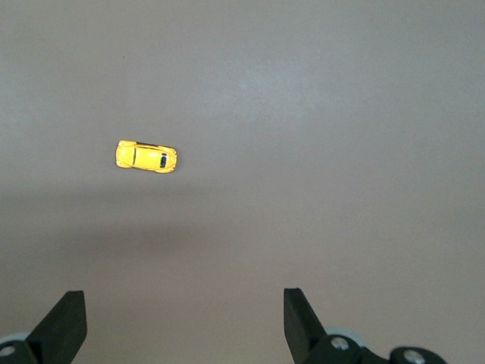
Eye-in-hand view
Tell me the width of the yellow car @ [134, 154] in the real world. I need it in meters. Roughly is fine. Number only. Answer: 0.04
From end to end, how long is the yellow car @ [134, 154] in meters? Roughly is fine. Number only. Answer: 0.10
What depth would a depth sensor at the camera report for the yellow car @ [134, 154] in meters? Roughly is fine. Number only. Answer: 0.56
